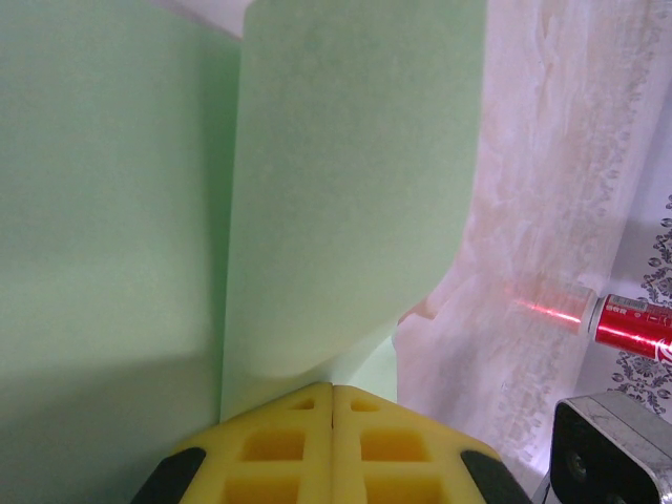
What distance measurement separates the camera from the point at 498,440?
264 millimetres

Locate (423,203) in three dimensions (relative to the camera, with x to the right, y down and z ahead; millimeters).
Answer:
(19, -10, 82)

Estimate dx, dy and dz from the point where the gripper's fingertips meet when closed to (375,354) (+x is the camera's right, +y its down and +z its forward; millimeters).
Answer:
(11, -10, 9)

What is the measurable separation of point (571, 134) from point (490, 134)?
0.113 m

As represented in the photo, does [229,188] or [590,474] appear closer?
[229,188]

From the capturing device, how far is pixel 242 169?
0.199ft

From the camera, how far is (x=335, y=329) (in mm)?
81

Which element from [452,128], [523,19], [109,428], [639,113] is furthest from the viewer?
[639,113]

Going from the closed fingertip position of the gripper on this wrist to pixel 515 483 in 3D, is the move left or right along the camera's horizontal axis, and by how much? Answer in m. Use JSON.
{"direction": "right", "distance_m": 0.025}

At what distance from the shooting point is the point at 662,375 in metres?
0.581

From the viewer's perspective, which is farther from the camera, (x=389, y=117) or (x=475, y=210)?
(x=475, y=210)

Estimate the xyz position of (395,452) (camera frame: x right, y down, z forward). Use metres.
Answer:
(0.012, 0.035, 0.073)

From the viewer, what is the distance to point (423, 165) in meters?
0.078

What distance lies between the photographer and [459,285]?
0.144m

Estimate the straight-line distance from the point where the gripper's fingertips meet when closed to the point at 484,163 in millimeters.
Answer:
91

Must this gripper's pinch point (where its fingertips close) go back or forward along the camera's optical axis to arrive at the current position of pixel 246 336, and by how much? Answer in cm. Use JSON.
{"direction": "back", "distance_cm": 2.4}

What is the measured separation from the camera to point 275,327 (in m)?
0.072

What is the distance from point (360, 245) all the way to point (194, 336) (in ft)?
0.107

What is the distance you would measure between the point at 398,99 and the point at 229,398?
60 millimetres

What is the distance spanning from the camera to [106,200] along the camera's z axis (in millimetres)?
50

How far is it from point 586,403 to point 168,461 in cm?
13.3

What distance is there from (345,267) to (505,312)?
5.97 inches

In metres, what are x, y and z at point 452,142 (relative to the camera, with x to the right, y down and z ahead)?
(0.024, -0.022, 0.080)

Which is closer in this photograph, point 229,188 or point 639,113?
point 229,188

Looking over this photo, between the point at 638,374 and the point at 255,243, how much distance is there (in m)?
0.728

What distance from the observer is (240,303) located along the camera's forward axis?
67mm

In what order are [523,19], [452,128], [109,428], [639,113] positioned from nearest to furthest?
[109,428] → [452,128] → [523,19] → [639,113]
